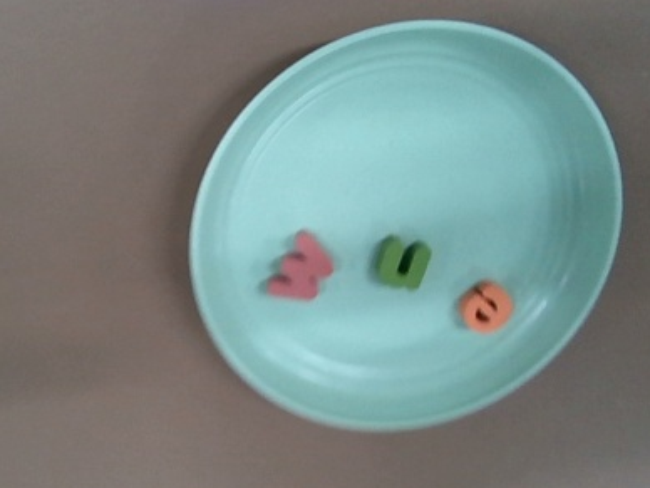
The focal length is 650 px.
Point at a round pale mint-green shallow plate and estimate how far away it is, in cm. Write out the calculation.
Pixel: (407, 94)
Edges: (206, 325), (606, 125)
Size in the image = sqrt((606 - 206)^2 + (325 - 125)^2) = 447 px
True size: about 19.7 cm
Depth = focal length * true size / size in the image = 650 * 19.7 / 447 = 28.6 cm
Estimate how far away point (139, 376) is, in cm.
34.6
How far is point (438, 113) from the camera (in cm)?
29.1
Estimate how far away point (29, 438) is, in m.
0.359
